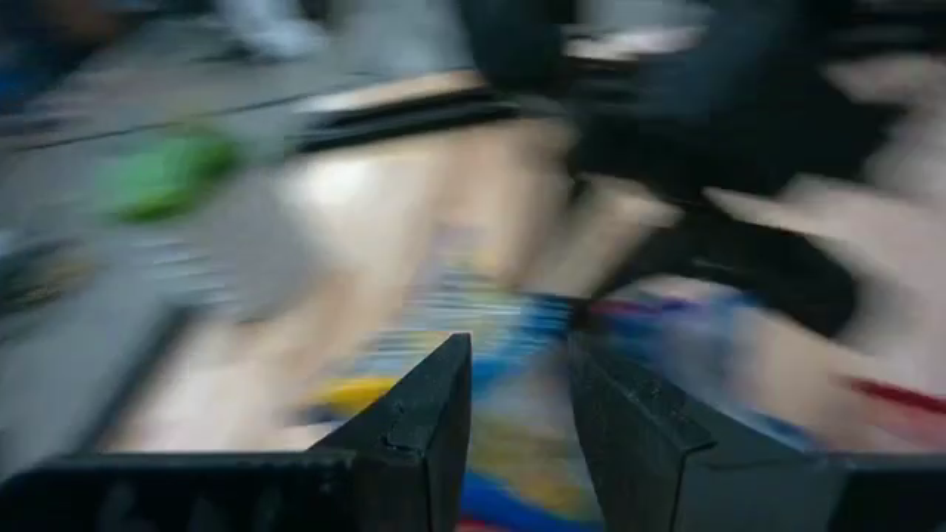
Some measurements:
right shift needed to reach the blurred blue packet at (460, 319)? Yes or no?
no

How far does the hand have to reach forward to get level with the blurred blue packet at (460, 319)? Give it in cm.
25.6

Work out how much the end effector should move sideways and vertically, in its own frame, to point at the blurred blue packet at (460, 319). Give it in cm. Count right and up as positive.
[-2.5, -11.5]

